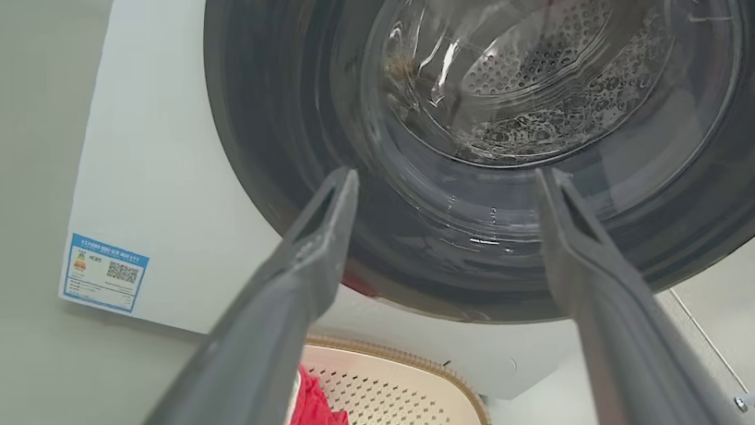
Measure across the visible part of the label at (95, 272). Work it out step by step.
Physical size ≈ 7.4 cm
Opposite edges: (68, 264), (139, 287)
Size in pixels = √((139 − 68)² + (287 − 264)²) = 75 px
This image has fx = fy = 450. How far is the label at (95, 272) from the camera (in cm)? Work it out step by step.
Depth = focal length × physical size / size in pixels = 450 × 7.4 / 75 = 44.4 cm
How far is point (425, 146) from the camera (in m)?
0.414
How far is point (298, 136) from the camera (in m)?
0.352
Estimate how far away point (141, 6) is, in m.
0.304
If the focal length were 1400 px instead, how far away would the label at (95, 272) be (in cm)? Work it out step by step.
Depth = focal length × physical size / size in pixels = 1400 × 7.4 / 75 = 138.1 cm
